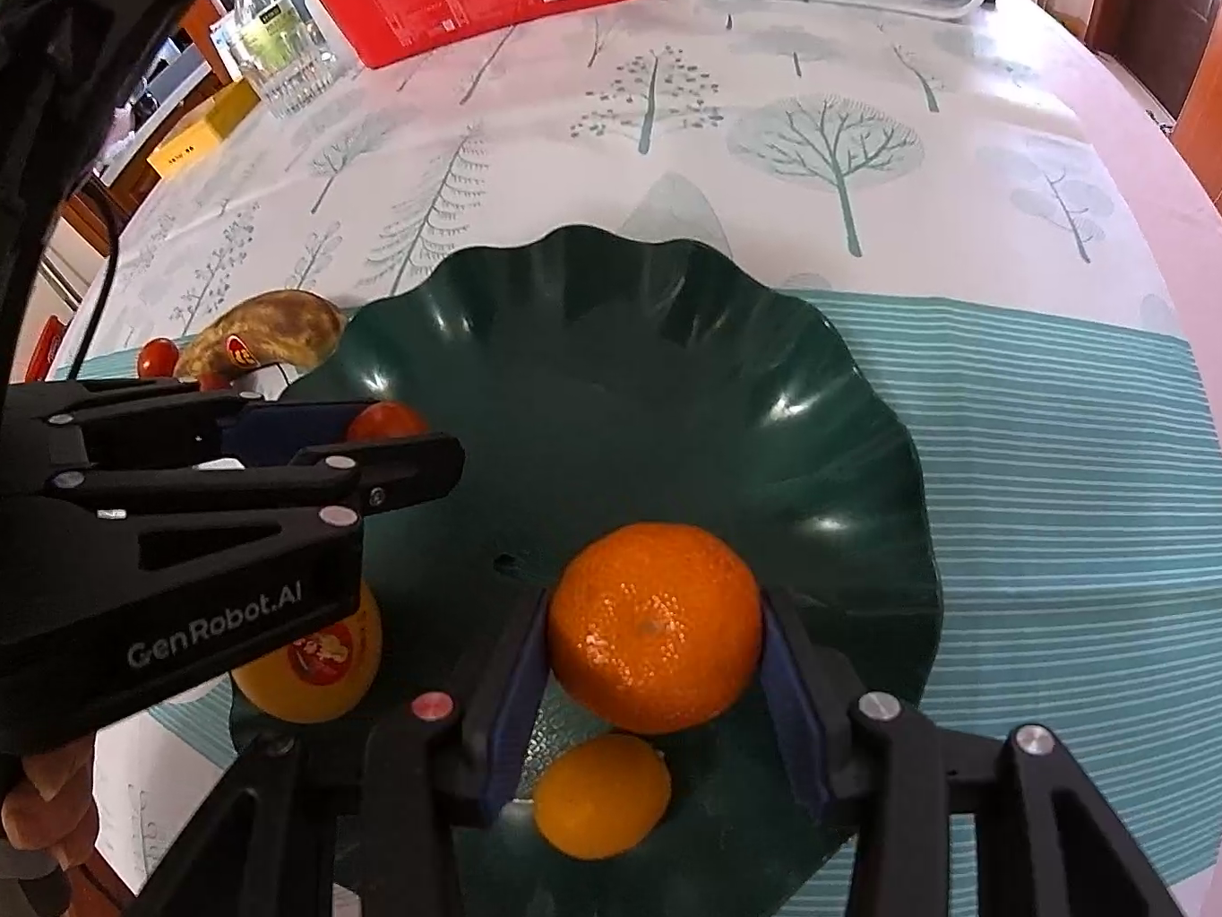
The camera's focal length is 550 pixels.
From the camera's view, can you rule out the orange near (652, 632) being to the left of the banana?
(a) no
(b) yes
b
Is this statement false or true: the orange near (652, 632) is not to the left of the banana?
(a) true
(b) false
a
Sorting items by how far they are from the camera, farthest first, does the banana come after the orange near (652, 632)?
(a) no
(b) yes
a
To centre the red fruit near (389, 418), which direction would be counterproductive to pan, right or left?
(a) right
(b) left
a
